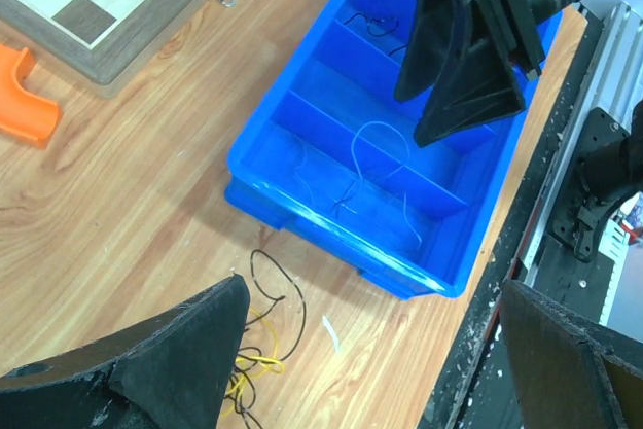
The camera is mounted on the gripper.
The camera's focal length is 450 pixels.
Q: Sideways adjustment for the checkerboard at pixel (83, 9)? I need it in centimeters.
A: Left: 22.2 centimeters
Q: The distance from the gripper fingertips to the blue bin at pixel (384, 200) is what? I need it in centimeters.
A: 28.1 centimeters
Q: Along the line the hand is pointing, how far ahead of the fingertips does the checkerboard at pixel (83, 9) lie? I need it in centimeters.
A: 26.3 centimeters
